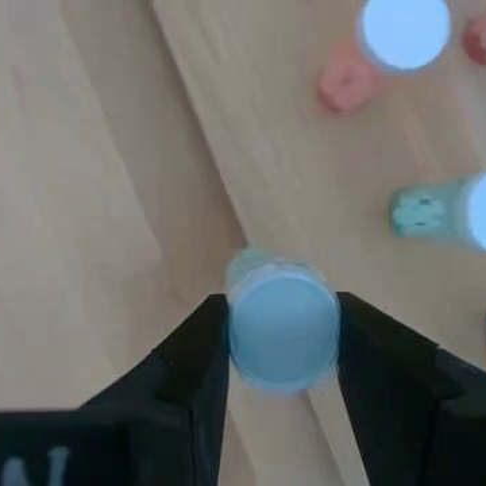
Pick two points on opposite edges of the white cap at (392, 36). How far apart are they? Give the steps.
Real size ≈ 2.7 cm
Endpoints: (357, 36), (448, 36)
Apparent size = 448 - 357 = 91 px
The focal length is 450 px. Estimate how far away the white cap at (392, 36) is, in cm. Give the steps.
Depth = focal length · real size / apparent size = 450 · 2.7 / 91 = 13.4 cm
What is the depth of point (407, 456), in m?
0.071
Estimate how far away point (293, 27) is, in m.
0.189
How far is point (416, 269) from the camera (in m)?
0.197
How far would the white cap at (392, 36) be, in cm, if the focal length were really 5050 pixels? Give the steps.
Depth = focal length · real size / apparent size = 5050 · 2.7 / 91 = 149.8 cm
